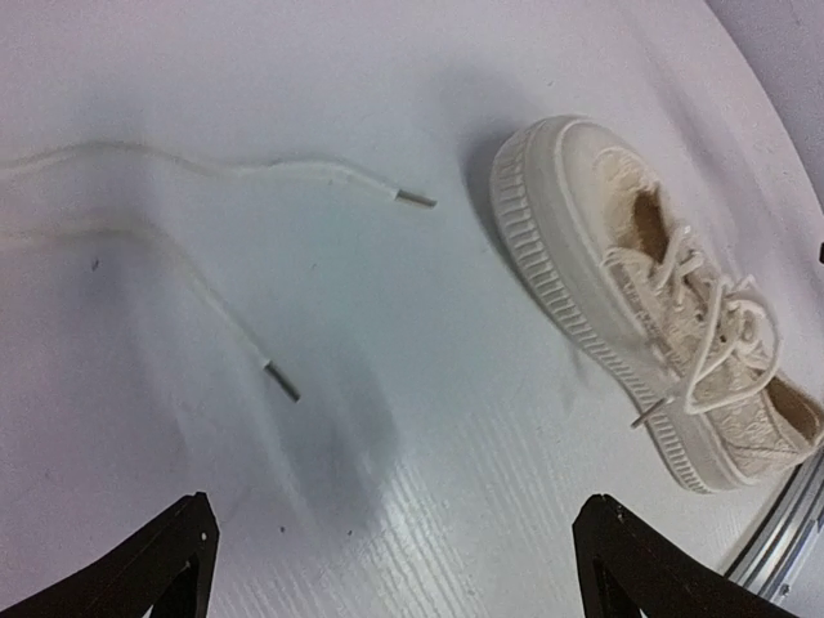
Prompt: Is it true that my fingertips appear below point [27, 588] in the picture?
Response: nope

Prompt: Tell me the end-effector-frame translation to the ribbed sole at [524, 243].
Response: right 2.2 inches; up 1.0 inches; forward 5.1 inches

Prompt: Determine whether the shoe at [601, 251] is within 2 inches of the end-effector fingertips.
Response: nope

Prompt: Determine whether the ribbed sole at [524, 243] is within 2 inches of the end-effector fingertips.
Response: nope

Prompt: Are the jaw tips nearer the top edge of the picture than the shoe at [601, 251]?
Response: nope

